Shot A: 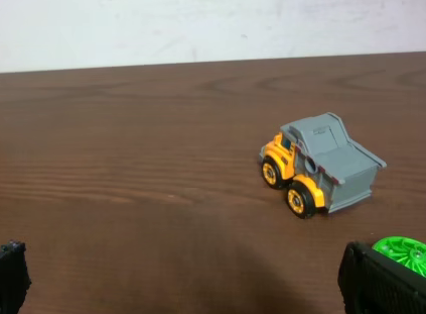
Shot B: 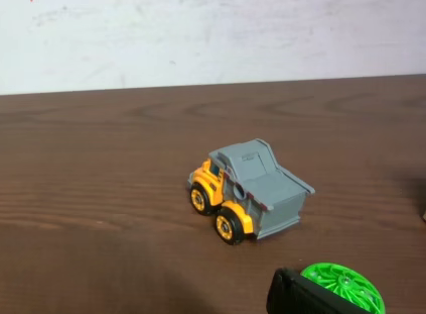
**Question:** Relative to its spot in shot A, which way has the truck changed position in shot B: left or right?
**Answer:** left

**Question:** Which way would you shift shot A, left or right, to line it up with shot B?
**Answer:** left

